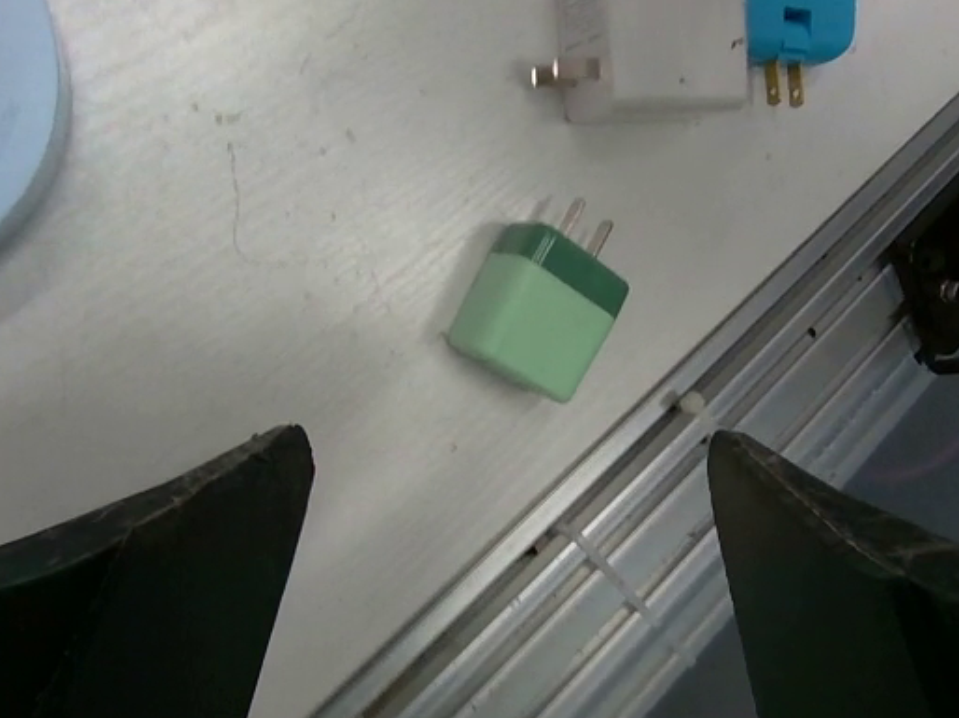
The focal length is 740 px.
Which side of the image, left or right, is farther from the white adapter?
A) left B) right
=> A
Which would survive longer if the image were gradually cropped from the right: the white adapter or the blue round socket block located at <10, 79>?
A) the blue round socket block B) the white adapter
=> A
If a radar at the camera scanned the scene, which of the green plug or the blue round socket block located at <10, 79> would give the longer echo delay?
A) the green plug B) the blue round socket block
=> A
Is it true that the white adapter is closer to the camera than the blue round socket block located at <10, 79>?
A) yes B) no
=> B
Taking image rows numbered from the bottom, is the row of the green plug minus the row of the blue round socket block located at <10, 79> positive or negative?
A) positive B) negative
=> B
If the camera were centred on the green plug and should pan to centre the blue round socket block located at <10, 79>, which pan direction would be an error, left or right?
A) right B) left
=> A
